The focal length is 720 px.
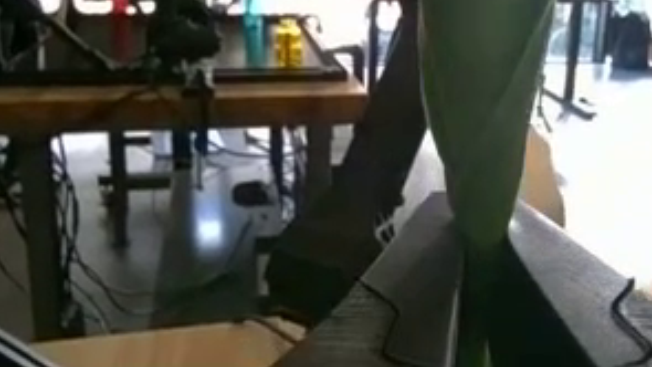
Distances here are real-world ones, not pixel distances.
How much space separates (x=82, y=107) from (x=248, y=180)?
1.284 meters

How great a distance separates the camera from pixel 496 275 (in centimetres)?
8.9

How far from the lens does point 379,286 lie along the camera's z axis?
0.248 feet

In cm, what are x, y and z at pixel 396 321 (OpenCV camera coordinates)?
(0.7, 1.3, 6.8)

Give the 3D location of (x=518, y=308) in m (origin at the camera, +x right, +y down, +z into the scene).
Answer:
(0.022, 0.014, 0.081)

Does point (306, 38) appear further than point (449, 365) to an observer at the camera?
Yes

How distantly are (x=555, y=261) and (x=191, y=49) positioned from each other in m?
1.479

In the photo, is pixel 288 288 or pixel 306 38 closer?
pixel 288 288

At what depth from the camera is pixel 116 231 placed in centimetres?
239.1

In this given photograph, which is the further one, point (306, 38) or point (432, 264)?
point (306, 38)

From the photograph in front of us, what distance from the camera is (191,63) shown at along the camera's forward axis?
5.038 feet

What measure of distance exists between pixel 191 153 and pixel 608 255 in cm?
167.4

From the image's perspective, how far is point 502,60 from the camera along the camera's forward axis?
83 millimetres

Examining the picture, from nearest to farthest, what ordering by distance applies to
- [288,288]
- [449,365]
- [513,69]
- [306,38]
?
[449,365] → [513,69] → [288,288] → [306,38]

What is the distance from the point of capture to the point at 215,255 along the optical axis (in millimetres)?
2196

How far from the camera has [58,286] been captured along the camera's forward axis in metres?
1.596

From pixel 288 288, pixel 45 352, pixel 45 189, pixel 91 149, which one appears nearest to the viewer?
pixel 288 288

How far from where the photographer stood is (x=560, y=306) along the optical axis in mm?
70

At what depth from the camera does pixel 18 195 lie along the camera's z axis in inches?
63.54

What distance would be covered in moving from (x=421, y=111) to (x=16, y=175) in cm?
123.7

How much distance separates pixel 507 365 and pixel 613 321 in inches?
0.95

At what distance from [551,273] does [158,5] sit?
155.1 cm

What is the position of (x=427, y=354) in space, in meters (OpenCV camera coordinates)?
(0.009, 0.014, 0.062)
